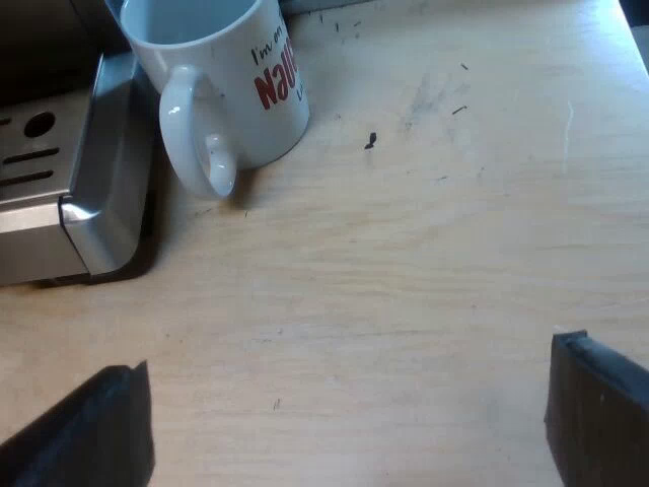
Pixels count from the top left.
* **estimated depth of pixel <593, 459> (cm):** 9.0
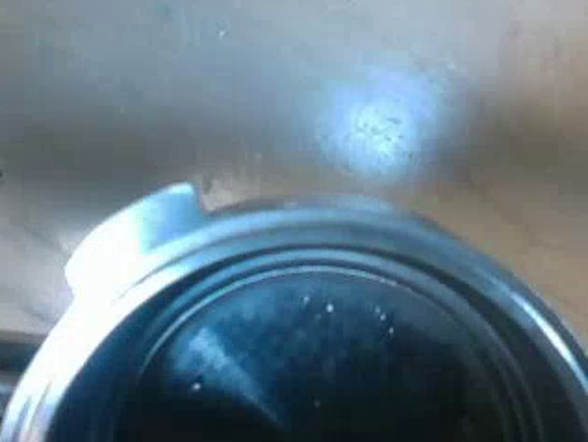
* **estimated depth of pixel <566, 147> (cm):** 27.1
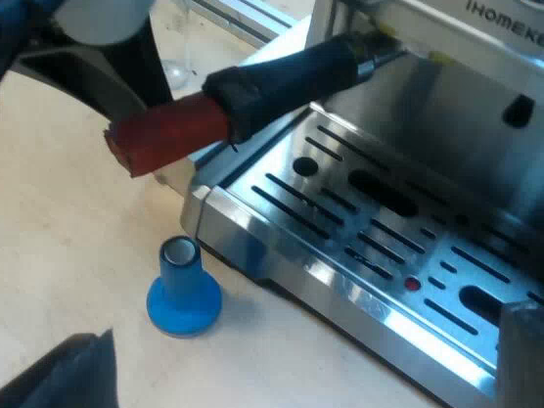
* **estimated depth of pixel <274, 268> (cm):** 39.7
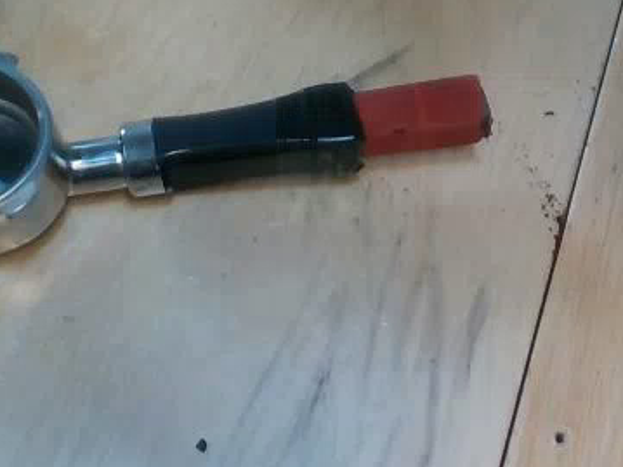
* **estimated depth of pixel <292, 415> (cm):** 34.2
